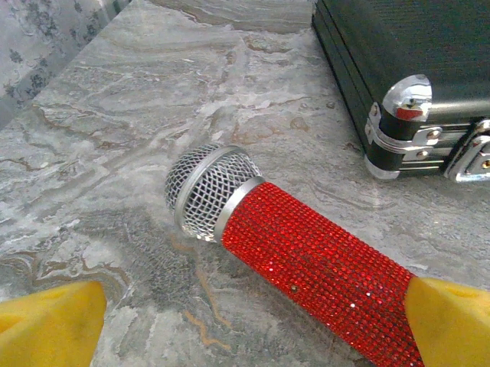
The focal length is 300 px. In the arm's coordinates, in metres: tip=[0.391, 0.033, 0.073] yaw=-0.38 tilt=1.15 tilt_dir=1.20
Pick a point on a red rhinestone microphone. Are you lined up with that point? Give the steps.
Red rhinestone microphone: pixel (306, 261)
Spot straight below the gripper: (257, 341)
Error right in the image ≈ 0.021 m
Error up in the image ≈ 0.020 m
Image right, in the arm's axes = (cos(yaw), sin(yaw)) = (cos(-0.38), sin(-0.38)) = (0.929, -0.371)
Image up, in the arm's axes = (-sin(yaw), cos(yaw)) = (0.371, 0.929)
Move = error right * image right + error up * image up = 0.021 * (0.929, -0.371) + 0.020 * (0.371, 0.929) = (0.027, 0.011) m
Target = tip + move = (0.391, 0.033) + (0.027, 0.011) = (0.418, 0.044) m
Distance to move = sqrt(0.027^2 + 0.011^2) = 0.029 m
Lined up (within 0.02 m)? 0.029 >= 0.02, so no
